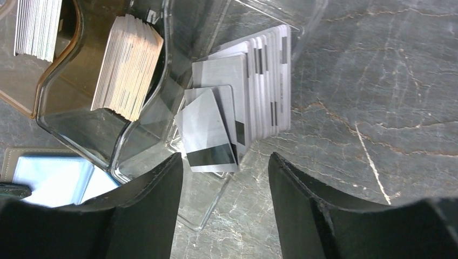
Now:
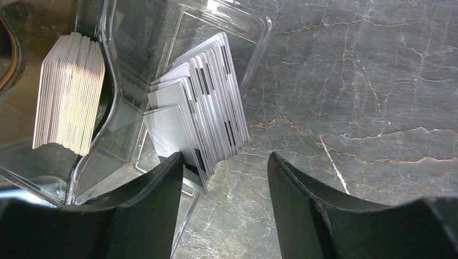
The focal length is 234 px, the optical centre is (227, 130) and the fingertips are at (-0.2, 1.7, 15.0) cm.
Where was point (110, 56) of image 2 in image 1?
[168, 31]
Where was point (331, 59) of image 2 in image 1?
[373, 47]
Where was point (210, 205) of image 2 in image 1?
[238, 188]
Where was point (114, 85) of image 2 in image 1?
[165, 58]
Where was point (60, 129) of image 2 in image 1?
[115, 94]
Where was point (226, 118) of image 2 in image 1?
[273, 99]
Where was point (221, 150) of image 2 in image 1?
[262, 129]
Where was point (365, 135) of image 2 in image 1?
[402, 126]
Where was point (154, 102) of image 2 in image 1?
[199, 80]
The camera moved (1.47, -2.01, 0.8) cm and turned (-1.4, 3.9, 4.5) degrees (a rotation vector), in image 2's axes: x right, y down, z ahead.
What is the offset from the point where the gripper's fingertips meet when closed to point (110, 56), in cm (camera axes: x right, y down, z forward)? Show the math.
Same point in image 1: (168, 31)
Lens distortion: small
Corrected for the turn = (168, 31) rotated by (1.4, -3.9, -4.5) degrees = (142, 28)
Shift in x = 142 − 110 = 32 px
Pixels from centre = 142 − 227 = -85 px
Depth = (focal length × move right − pixels from centre × move ahead) ÷ shift = (234 × 1.47 − (-85) × 0.8) ÷ 32 = (343.98 − (-68)) ÷ 32 = 411.98 ÷ 32 = 12.9 cm
Right of the camera = (x − centre x) × depth ÷ focal length = (110 − 227) × 12.9 ÷ 234 = -6.5 cm
Down from the camera = (y − centre y) × depth ÷ focal length = (56 − 130) × 12.9 ÷ 234 = -4.1 cm
Offset = (right, down, depth) − fingertips = (-6.5, -4.1, 12.9) − (-0.2, 1.7, 15.0) = (-6.3, -5.8, -2.1) cm
Between the fingers? no
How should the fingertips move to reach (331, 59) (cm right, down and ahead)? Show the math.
Same point in image 1: (373, 47)
Lens distortion: small
Corrected for the turn = (373, 47) rotated by (1.4, -3.9, -4.5) degrees = (346, 33)
Shift in y = 33 − 59 = -26 px
Pixels from centre = 33 − 130 = -97 px
Depth = (focal length × move down − pixels from centre × move ahead) ÷ shift = (234 × (-2.01) − (-97) × 0.8) ÷ (-26) = (-470.34 − (-77.6)) ÷ (-26) = -392.74 ÷ (-26) = 15.1 cm
Right of the camera = (x − centre x) × depth ÷ focal length = (331 − 227) × 15.1 ÷ 234 = 6.7 cm
Down from the camera = (y − centre y) × depth ÷ focal length = (59 − 130) × 15.1 ÷ 234 = -4.6 cm
Offset = (right, down, depth) − fingertips = (6.7, -4.6, 15.1) − (-0.2, 1.7, 15.0) = (6.9, -6.3, 0.1) cm
Between the fingers? no
